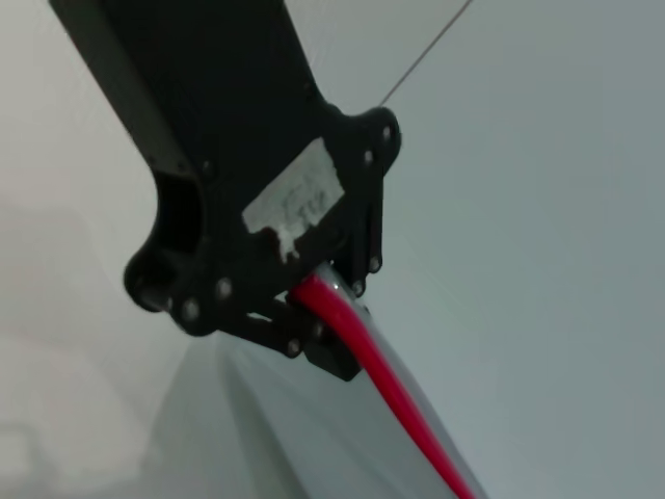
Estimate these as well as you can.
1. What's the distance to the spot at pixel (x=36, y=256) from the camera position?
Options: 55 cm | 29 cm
29 cm
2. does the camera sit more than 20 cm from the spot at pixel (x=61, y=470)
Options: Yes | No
Yes
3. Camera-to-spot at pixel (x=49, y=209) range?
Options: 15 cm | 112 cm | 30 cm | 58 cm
30 cm
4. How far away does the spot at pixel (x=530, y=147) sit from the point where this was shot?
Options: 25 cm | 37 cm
37 cm
